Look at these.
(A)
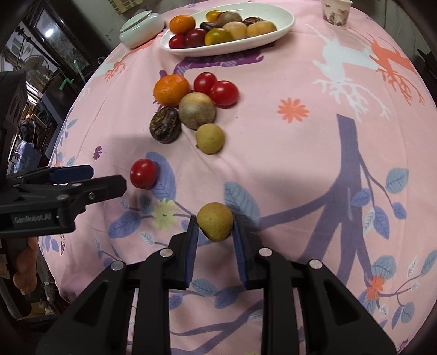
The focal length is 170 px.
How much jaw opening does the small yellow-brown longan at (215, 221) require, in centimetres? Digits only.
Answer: 2.5
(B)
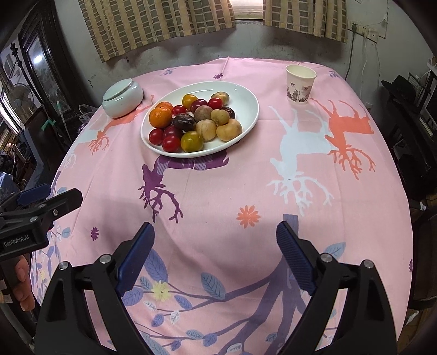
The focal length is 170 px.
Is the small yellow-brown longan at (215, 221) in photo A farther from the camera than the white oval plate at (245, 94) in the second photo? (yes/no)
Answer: no
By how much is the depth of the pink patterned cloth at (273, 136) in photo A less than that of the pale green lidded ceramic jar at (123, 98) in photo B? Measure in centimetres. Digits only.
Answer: 23.6
